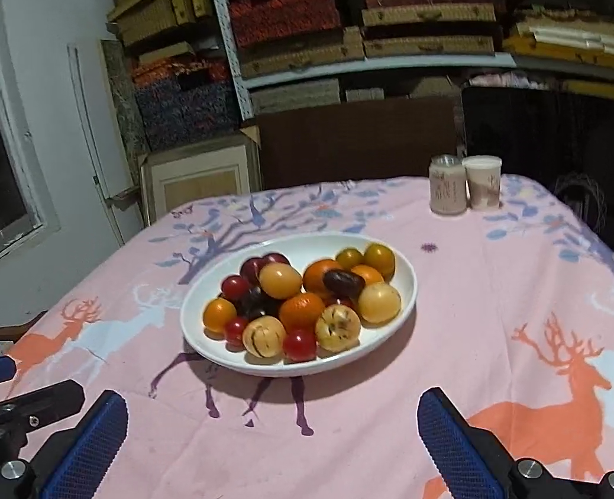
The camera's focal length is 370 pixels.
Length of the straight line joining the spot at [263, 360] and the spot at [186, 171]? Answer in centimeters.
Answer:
146.2
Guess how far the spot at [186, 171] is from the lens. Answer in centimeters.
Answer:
161.0
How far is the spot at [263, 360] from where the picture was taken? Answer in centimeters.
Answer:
32.6
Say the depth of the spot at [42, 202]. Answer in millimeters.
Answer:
1253
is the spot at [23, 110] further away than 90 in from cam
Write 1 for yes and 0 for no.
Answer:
0
